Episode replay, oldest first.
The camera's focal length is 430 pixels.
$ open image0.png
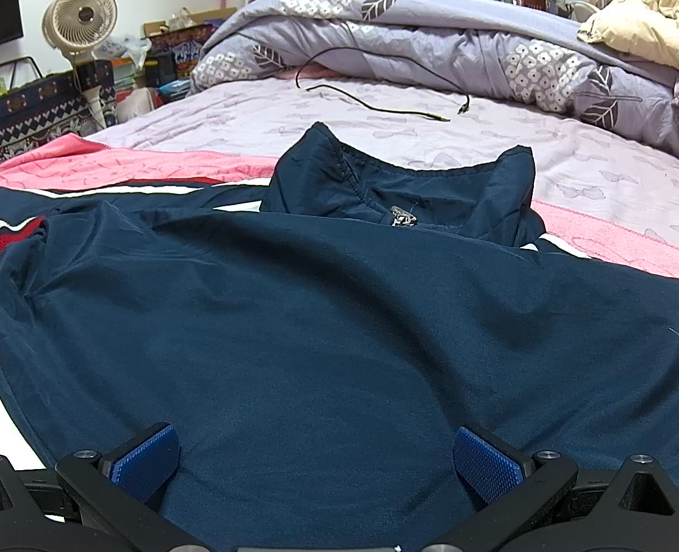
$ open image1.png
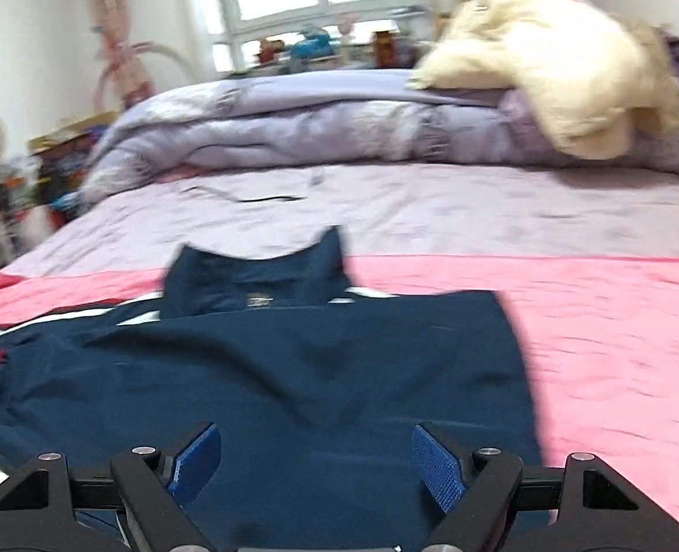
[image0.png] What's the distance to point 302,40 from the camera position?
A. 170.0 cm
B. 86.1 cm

B

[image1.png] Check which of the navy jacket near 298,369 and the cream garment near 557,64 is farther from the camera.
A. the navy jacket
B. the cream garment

B

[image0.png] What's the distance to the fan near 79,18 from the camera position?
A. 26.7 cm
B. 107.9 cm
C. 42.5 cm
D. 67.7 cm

B

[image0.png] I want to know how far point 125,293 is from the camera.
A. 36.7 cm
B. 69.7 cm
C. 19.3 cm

C

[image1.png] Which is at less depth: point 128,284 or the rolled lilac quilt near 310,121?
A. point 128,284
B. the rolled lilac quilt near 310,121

A

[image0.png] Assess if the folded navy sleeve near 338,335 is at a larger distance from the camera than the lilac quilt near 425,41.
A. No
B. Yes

A

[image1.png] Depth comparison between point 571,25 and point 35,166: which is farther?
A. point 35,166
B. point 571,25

A

